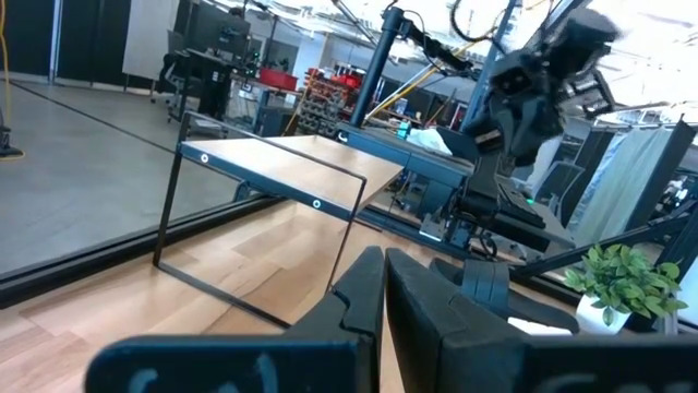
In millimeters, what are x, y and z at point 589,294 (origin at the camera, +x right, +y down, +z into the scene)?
(387, 154, 571)

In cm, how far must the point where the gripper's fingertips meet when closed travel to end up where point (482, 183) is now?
64.4

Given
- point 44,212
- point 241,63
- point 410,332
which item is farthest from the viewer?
point 241,63

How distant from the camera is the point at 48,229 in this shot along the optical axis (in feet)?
4.989

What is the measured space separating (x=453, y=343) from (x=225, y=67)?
357.9cm

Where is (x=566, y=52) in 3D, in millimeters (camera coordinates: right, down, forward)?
(256, -175, 418)

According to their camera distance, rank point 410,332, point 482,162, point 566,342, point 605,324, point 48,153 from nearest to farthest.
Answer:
1. point 566,342
2. point 410,332
3. point 605,324
4. point 482,162
5. point 48,153

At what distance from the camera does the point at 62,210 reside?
5.496 feet

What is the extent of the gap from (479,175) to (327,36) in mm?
2858

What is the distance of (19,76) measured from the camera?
2.973 metres

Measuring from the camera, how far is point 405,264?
0.091m

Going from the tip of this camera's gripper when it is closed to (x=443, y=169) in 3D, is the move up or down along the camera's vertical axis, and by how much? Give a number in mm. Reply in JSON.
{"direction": "up", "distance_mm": 96}

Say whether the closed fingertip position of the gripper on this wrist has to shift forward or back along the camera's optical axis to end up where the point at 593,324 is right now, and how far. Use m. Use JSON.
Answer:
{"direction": "forward", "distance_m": 0.453}

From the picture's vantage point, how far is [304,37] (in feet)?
10.521

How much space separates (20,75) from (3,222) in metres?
2.323

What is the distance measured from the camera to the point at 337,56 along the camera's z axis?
3.193 metres

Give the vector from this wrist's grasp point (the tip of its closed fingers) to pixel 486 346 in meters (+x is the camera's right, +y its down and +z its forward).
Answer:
(0.006, -0.001, -0.067)

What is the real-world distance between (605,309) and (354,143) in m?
0.760

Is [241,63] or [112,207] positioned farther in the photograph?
[241,63]

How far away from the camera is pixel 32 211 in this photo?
1.597 m

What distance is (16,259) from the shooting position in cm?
133.1

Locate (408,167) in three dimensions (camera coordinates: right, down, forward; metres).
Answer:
(0.156, -0.088, 0.977)

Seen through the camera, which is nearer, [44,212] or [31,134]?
[44,212]

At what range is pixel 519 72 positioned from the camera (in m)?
0.461

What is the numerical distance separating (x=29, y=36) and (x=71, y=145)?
4.829 ft

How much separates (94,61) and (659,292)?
14.116 ft

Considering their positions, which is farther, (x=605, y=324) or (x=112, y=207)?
(x=112, y=207)
